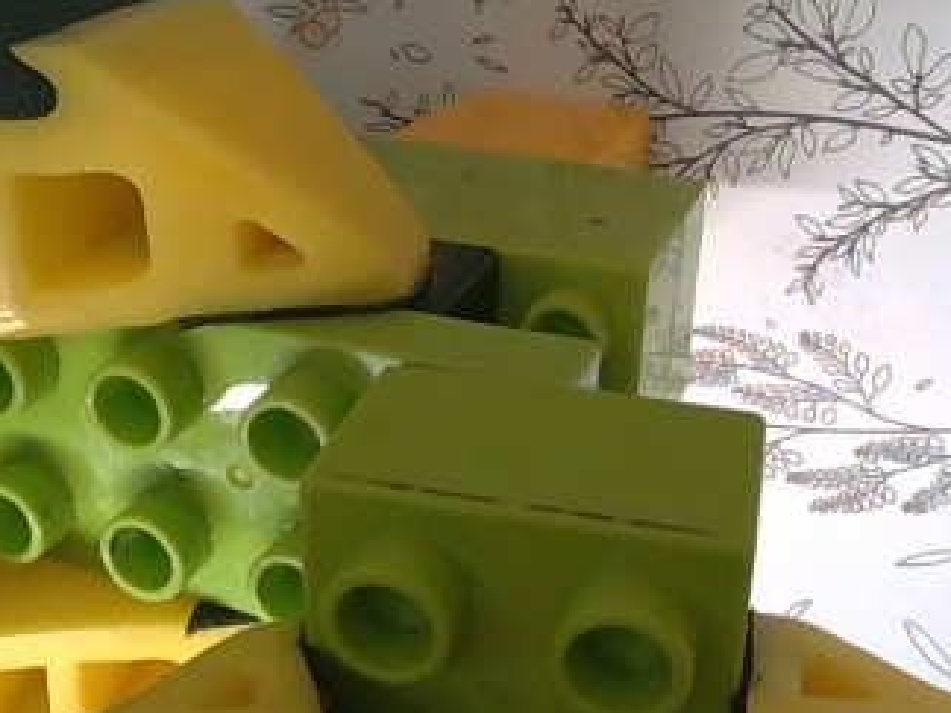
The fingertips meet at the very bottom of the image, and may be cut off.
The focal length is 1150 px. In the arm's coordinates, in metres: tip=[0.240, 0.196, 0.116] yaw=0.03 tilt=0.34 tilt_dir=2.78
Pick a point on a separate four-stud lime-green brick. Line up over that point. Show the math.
Separate four-stud lime-green brick: at (538, 523)
Going straight down, the gripper lands at: (530, 693)
Error right in the picture ≈ 0.004 m
Error up in the picture ≈ 0.023 m
Picture right, in the arm's axes = (cos(yaw), sin(yaw)) = (cos(0.03), sin(0.03)) = (1.000, 0.030)
Picture up, in the arm's axes = (-sin(yaw), cos(yaw)) = (-0.030, 1.000)
Move = error right × picture right + error up × picture up = 0.004 × (1.000, 0.030) + 0.023 × (-0.030, 1.000) = (0.003, 0.023) m
Goal = tip + move = (0.240, 0.196) + (0.003, 0.023) = (0.243, 0.219) m
Length of the move = √(0.003² + 0.023²) = 0.023 m
Lined up before moving (within 0.02 m)? 0.023 ≥ 0.02, so no
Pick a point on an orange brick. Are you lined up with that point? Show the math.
Orange brick: at (509, 127)
Going straight down, the gripper lands at: (530, 693)
Error right in the picture ≈ -0.034 m
Error up in the picture ≈ 0.026 m
Picture right, in the arm's axes = (cos(yaw), sin(yaw)) = (cos(0.03), sin(0.03)) = (1.000, 0.030)
Picture up, in the arm's axes = (-sin(yaw), cos(yaw)) = (-0.030, 1.000)
Move = error right × picture right + error up × picture up = -0.034 × (1.000, 0.030) + 0.026 × (-0.030, 1.000) = (-0.035, 0.025) m
Goal = tip + move = (0.240, 0.196) + (-0.035, 0.025) = (0.205, 0.221) m
Length of the move = √((-0.035)² + 0.025²) = 0.043 m
Lined up (within 0.02 m)? 0.043 ≥ 0.02, so no
